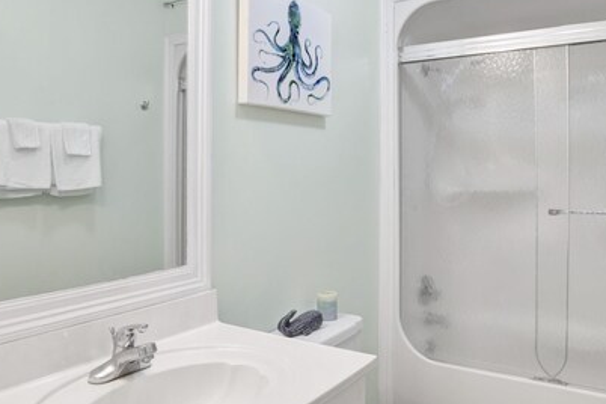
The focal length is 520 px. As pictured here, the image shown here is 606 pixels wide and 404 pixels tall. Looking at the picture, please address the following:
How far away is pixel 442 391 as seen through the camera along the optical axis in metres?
2.41

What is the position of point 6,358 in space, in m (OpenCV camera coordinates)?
(-0.59, 0.31, 1.07)

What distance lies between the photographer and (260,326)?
1.77 metres

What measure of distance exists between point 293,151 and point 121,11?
0.79 meters

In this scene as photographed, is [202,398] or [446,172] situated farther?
[446,172]

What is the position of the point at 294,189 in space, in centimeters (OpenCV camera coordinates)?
(-3, -5, 190)

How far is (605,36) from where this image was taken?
2062 mm

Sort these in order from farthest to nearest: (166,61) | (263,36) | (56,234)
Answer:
(263,36) > (166,61) > (56,234)

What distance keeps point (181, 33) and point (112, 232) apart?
1.90ft

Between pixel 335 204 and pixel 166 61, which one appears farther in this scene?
pixel 335 204

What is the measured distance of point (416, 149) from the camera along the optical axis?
2.55 meters

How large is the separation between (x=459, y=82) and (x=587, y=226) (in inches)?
33.8

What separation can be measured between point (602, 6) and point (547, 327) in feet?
4.87

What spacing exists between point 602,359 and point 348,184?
1.29 m

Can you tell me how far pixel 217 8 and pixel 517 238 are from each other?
65.3 inches

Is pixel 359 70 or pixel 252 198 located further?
pixel 359 70

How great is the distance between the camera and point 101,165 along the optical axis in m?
1.28

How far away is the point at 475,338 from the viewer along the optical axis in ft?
8.03

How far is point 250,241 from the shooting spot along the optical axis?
5.63 ft

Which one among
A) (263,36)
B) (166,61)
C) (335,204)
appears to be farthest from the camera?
(335,204)

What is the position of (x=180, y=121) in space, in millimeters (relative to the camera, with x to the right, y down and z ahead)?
(-347, -230, 1454)

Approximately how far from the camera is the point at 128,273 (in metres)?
1.35

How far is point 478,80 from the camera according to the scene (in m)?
2.37
